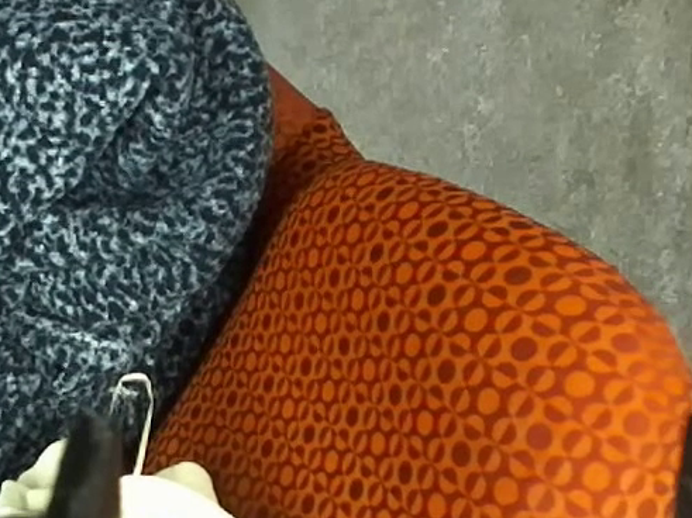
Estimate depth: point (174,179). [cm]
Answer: roughly 68.7 cm
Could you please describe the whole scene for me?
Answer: An orange and dark red patterned piece, which looks like an upholstered seat, curves across the middle and right of the view. A bunched, speckled dark blue and pale grey fabric fills the left side, and a mottled grey surface shows at the top right. Some pale, blurry shapes and a dark one sit at the lower left edge.
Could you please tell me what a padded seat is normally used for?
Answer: Sitting on.
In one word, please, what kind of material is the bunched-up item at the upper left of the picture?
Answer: Fabric.
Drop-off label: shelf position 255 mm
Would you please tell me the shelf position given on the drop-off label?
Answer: The shelf position on the label is 255 mm.
